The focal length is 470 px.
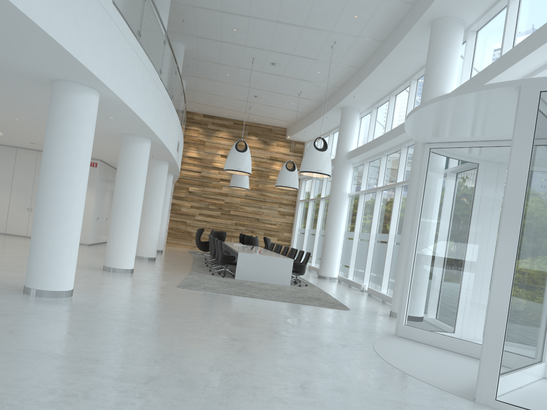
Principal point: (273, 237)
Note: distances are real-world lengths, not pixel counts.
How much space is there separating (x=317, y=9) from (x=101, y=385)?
33.3 ft

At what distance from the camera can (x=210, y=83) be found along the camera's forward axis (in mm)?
18051

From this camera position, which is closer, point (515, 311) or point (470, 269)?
point (515, 311)

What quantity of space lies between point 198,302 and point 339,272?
404 inches

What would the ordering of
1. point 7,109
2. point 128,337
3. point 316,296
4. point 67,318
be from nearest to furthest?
point 128,337
point 67,318
point 7,109
point 316,296

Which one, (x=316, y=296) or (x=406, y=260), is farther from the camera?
(x=316, y=296)

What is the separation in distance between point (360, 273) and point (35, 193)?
11556mm

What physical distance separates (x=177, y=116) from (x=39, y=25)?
8277mm

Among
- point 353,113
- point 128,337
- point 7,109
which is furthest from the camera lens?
point 353,113

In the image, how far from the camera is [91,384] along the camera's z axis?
3.69 m

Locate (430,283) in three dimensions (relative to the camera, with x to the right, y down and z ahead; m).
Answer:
(2.43, 0.70, 7.33)

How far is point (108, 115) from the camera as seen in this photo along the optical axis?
28.7 ft

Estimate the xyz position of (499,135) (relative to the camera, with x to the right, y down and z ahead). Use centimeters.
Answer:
(310, -140, 649)

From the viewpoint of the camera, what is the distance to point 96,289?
802 centimetres

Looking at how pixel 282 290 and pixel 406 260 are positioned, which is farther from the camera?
pixel 282 290

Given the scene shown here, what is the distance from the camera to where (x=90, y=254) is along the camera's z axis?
1370 cm

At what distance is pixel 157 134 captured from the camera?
33.7 feet

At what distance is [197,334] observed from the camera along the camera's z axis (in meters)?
5.82

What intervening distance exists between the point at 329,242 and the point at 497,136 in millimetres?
10386

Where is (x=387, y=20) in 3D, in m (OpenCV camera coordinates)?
(2.67, -5.12, 11.13)

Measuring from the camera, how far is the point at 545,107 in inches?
176

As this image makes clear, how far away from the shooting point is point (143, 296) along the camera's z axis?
8.04 m

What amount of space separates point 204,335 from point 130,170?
19.4 feet
